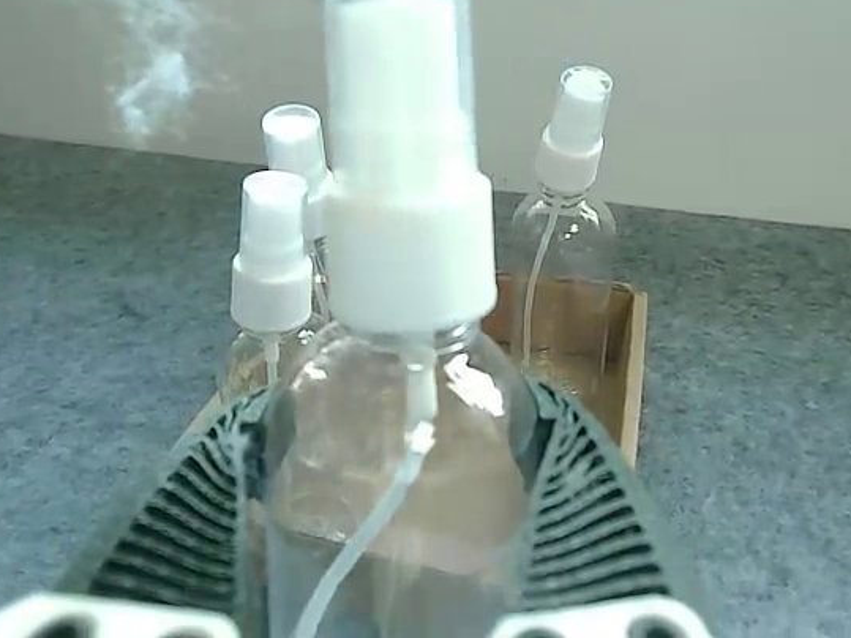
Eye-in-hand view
Prompt: which way should the bottle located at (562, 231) move sideways to be horizontally centered in the image? one word please.
Response: left

Prompt: Does the white spray top fitted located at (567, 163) have a width below 0.007 meters?
Response: no

Prompt: Tell me: right or left, which way does the white spray top fitted have to move to be centred across the width of the photo?
Response: left

